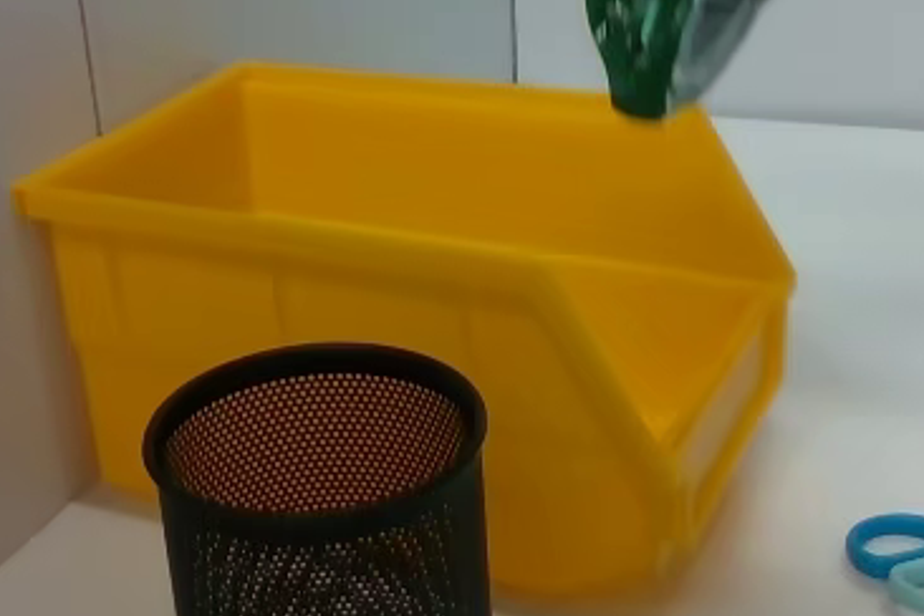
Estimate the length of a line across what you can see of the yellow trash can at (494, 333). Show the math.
Physical span ~ 24.0 cm
Edges: (55, 271), (778, 374)
Apparent span = sqrt((778 - 55)**2 + (374 - 271)**2) = 730 px
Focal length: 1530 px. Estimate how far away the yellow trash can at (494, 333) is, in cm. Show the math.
Depth = focal length * physical span / apparent span = 1530 * 24.0 / 730 = 50.3 cm
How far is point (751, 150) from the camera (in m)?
0.798
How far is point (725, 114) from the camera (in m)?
0.860
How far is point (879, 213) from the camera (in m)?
0.711
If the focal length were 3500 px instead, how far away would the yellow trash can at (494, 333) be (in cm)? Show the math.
Depth = focal length * physical span / apparent span = 3500 * 24.0 / 730 = 115.1 cm
